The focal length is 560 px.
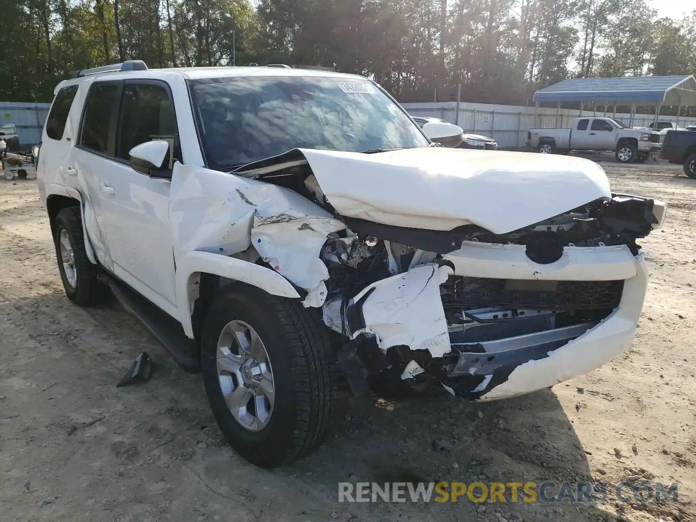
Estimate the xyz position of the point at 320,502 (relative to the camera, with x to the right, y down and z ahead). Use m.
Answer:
(-0.13, 1.13, 2.60)

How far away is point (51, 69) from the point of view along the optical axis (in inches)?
1490

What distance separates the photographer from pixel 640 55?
55312 millimetres

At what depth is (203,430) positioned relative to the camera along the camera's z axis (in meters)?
3.19

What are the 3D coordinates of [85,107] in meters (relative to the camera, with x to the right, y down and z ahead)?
(-2.16, -1.27, 4.57)

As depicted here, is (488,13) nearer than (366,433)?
No

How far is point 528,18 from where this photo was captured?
44.2 m

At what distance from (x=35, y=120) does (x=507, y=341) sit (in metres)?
30.9

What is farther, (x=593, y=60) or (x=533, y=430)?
(x=593, y=60)

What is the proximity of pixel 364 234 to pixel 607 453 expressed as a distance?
5.87 ft

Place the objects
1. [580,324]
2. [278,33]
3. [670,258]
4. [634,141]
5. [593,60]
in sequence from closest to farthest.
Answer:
1. [580,324]
2. [670,258]
3. [634,141]
4. [278,33]
5. [593,60]

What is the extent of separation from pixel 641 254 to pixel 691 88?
37175 millimetres

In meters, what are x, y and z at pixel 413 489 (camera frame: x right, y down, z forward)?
(0.32, 1.12, 2.71)

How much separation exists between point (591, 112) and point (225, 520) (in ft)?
137

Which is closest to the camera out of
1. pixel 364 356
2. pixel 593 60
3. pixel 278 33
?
pixel 364 356

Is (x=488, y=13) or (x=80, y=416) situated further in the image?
(x=488, y=13)

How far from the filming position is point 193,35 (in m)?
41.2

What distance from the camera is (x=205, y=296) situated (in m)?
3.09

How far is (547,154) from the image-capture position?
329cm

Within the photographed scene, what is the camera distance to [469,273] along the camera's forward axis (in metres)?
2.50

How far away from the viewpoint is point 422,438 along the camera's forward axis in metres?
3.12

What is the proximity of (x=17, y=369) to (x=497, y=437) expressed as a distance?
3310 millimetres

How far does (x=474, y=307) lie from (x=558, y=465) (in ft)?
3.17
